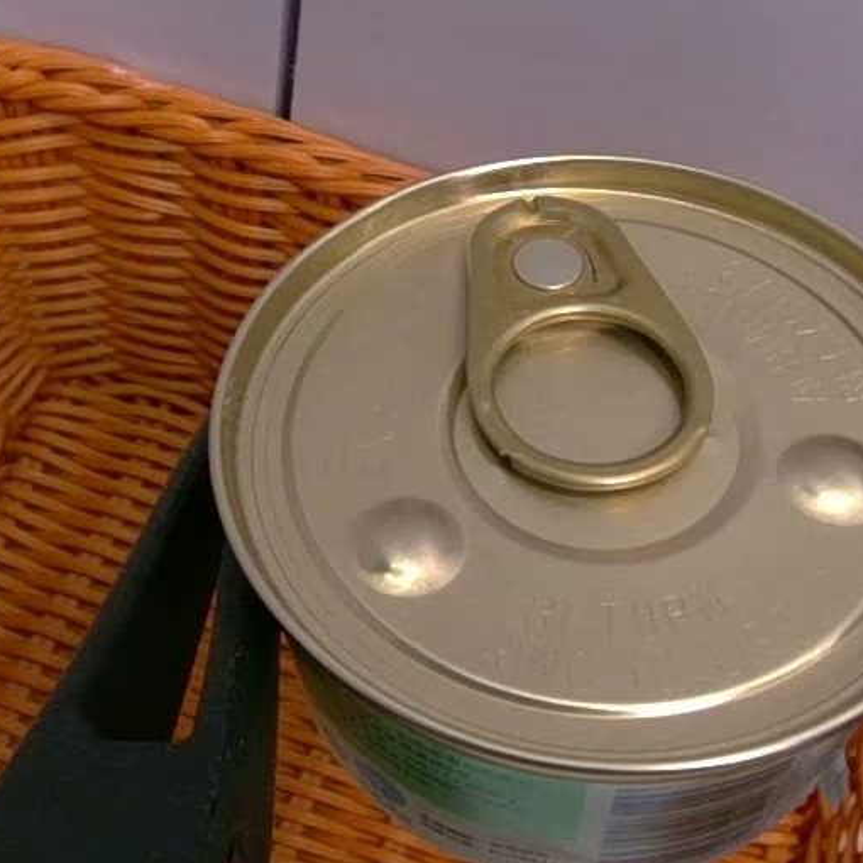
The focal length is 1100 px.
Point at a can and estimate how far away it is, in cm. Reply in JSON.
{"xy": [604, 439], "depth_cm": 9.6}
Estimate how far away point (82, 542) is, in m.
0.272
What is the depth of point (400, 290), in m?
0.108
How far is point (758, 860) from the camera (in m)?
0.272
